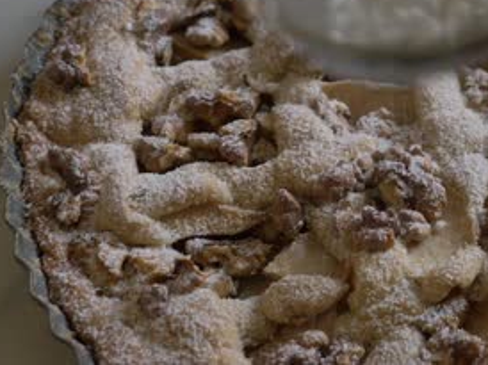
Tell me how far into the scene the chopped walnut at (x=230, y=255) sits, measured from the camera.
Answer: Roughly 0.503 m from the viewpoint.
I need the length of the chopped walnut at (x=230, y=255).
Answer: 0.025 m or so.
